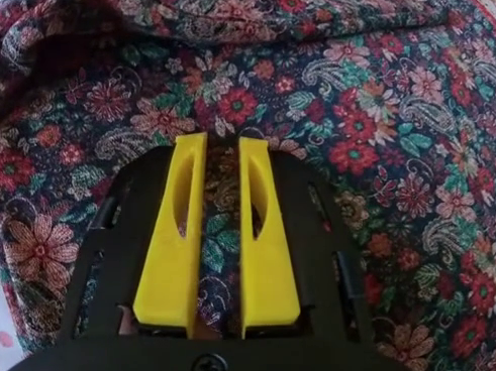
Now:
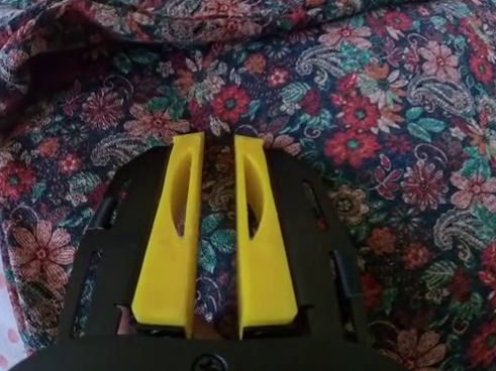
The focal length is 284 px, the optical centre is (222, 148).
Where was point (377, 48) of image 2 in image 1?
[374, 68]
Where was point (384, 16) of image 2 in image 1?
[380, 39]
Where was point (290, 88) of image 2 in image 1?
[296, 96]
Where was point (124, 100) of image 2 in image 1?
[132, 93]
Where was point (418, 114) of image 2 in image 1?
[409, 129]
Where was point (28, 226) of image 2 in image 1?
[25, 220]
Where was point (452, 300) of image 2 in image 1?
[439, 298]
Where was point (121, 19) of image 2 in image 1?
[145, 10]
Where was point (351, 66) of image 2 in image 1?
[351, 81]
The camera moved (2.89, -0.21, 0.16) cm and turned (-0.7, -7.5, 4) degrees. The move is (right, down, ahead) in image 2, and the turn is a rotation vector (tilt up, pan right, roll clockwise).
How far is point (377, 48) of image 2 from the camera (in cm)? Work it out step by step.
Same point in image 1: (374, 68)
Lens distortion: too large to triangulate
Estimated depth ≈ 18.1 cm
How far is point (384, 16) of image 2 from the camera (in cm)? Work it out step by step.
Same point in image 1: (380, 39)
Lens distortion: too large to triangulate
Estimated depth ≈ 19.4 cm
